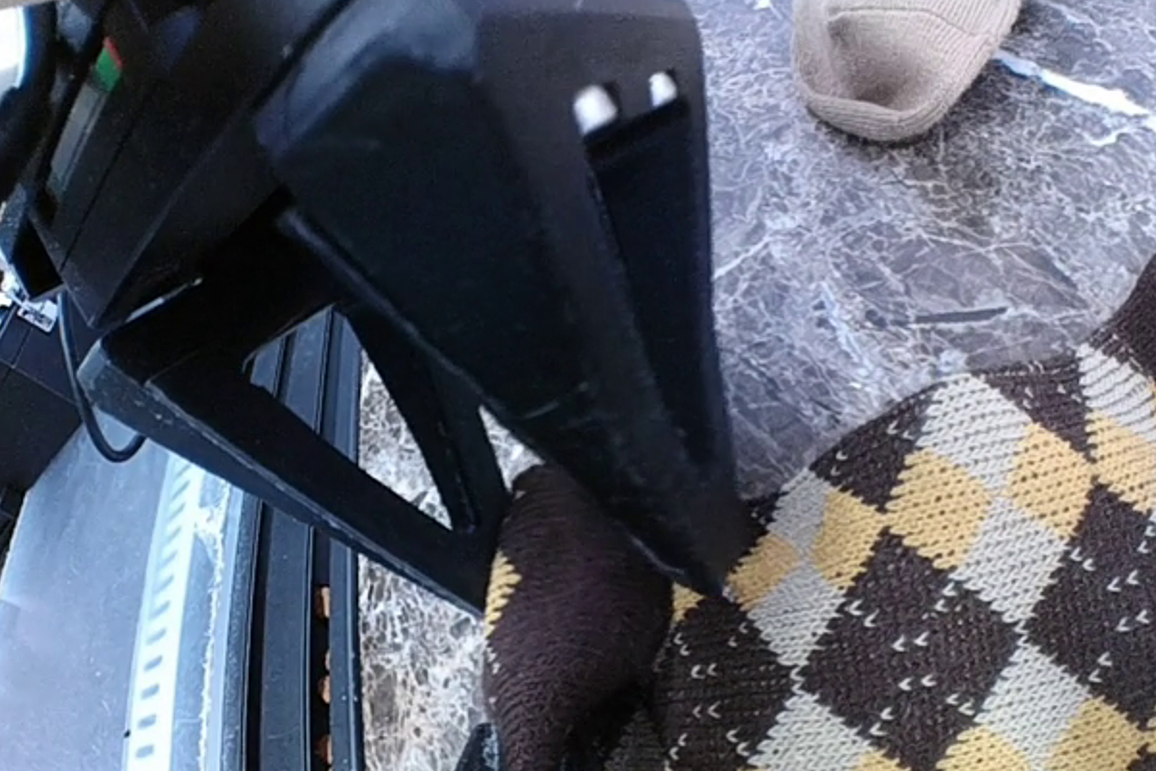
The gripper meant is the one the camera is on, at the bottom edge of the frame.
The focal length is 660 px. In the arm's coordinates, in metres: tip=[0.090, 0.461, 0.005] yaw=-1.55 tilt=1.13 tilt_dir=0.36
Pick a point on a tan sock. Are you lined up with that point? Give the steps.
Tan sock: at (898, 29)
Spot straight below the gripper: (570, 754)
Error right in the image ≈ 0.096 m
Error up in the image ≈ 0.113 m
Image right, in the arm's axes = (cos(yaw), sin(yaw)) = (cos(-1.55), sin(-1.55)) = (0.021, -1.000)
Image up, in the arm's axes = (-sin(yaw), cos(yaw)) = (1.000, 0.021)
Move = error right × image right + error up × image up = 0.096 × (0.021, -1.000) + 0.113 × (1.000, 0.021) = (0.115, -0.094) m
Target = tip + move = (0.090, 0.461) + (0.115, -0.094) = (0.205, 0.367) m
Distance to move = √(0.115² + (-0.094)²) = 0.149 m
Lined up (within 0.02 m)? 0.149 ≥ 0.02, so no
